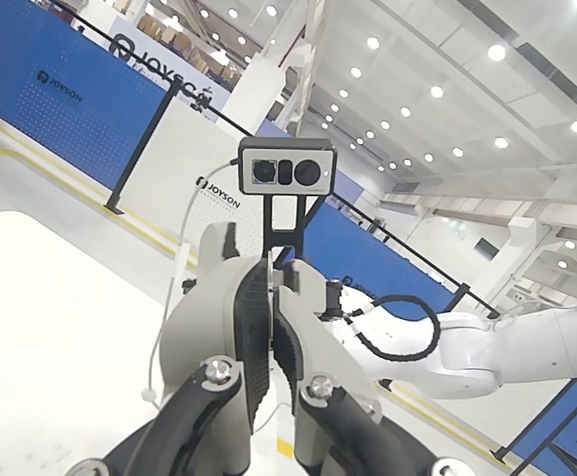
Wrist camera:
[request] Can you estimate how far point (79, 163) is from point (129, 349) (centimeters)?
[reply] 318.5 cm.
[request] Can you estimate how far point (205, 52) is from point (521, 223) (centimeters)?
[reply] 564.8 cm.
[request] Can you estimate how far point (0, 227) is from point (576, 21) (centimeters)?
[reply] 423.3 cm.
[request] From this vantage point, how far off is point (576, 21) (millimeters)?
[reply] 3203 mm.
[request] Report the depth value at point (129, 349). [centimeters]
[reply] 52.1 cm.
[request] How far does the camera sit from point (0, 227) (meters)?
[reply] 0.584 m.
